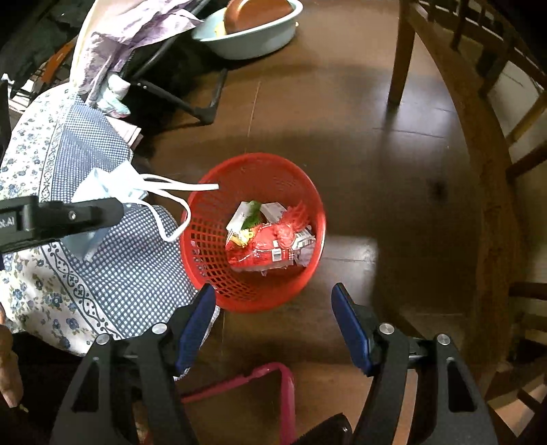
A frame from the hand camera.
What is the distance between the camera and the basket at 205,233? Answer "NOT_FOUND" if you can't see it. Around 32.9 cm.
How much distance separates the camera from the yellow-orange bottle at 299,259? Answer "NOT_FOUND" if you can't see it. NOT_FOUND
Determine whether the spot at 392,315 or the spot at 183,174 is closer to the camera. The spot at 392,315.
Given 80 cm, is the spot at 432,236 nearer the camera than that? Yep.
